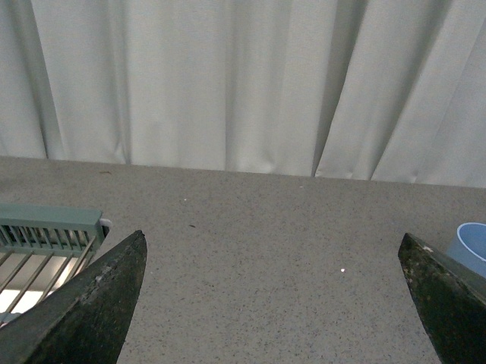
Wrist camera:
(1) Along the approach direction, how far is the blue cup past the fingertips? Use inches.
Solution: 7.5 inches
(2) Which horizontal and vertical shift centers the end effector on the blue cup? Use inches.
Solution: 10.1 inches to the right; 7.0 inches down
